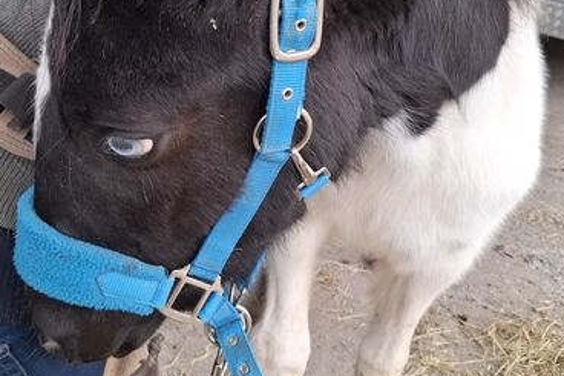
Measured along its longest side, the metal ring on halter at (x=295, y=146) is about 2.0 inches.
